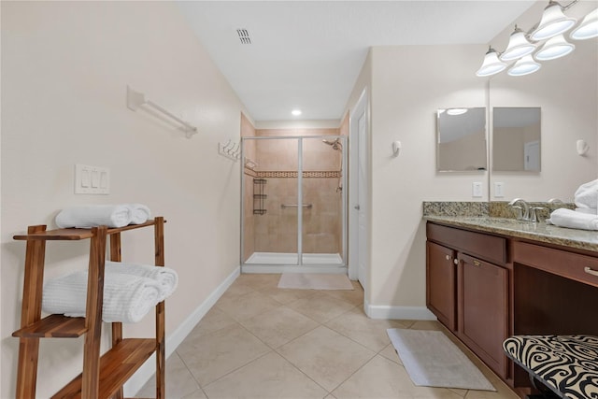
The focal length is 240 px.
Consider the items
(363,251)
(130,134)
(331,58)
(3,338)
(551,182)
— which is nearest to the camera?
(3,338)

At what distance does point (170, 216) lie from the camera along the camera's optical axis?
1.61 metres

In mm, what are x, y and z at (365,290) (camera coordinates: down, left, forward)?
(869, -640, 2301)

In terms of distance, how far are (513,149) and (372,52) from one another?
54.6 inches

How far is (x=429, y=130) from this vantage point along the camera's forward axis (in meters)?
2.08

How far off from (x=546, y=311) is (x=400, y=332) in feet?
3.09

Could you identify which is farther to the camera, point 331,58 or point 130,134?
point 331,58

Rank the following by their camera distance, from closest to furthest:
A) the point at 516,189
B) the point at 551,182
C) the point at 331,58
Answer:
1. the point at 551,182
2. the point at 516,189
3. the point at 331,58

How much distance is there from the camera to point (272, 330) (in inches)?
74.3

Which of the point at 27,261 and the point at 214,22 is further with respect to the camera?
the point at 214,22

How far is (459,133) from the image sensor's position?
2061 millimetres

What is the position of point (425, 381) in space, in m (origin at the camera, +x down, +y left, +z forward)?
(1.02, -0.71, 1.35)

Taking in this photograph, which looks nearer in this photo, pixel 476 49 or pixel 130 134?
pixel 130 134

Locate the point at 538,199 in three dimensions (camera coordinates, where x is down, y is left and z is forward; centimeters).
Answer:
(0, -167, 167)

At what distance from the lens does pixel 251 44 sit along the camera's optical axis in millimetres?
2088

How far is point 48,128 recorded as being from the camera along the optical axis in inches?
32.9

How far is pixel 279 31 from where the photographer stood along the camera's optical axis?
192 centimetres

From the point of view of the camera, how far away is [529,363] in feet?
3.01

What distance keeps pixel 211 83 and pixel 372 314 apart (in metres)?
2.58

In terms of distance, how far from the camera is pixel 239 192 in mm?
3373

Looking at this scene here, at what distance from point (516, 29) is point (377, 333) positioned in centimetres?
238

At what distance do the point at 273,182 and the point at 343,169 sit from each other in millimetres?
1158

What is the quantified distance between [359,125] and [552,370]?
8.62 feet
